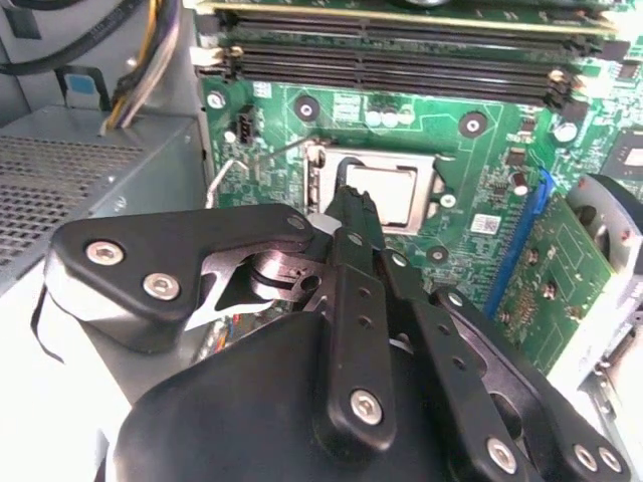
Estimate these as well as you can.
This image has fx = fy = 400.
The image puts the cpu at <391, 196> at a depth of 198 mm.
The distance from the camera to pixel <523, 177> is 184 mm.
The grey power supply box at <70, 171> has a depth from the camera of 159 mm.
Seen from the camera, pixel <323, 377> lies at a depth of 69 mm.
